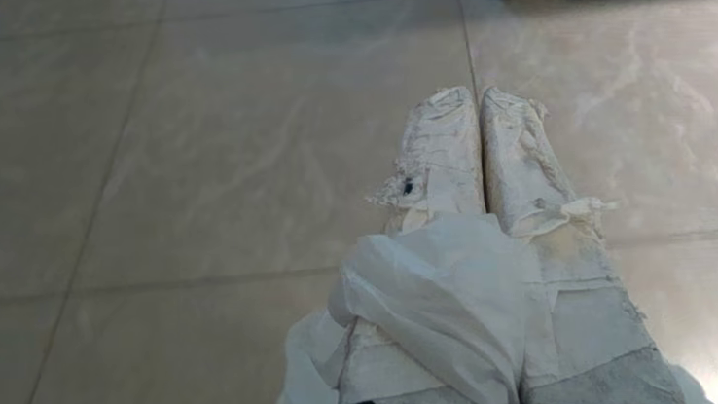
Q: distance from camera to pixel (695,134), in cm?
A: That's 93.4 cm.
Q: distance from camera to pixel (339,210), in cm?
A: That's 95.4 cm.
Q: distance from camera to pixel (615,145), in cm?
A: That's 94.4 cm.
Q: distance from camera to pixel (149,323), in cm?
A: That's 89.1 cm.
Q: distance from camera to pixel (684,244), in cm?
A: That's 83.0 cm.
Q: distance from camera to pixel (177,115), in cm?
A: That's 113.0 cm.
